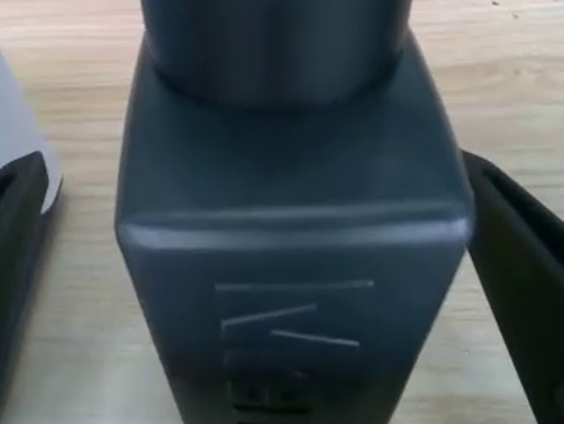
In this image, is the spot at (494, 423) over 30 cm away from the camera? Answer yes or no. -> no
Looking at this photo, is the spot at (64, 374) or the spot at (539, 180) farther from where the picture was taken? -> The spot at (539, 180) lies farther out.
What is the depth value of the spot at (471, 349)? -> Maybe 15.3 cm.
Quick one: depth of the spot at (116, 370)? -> Maybe 14.7 cm.
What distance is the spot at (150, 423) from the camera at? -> Roughly 13.8 cm.
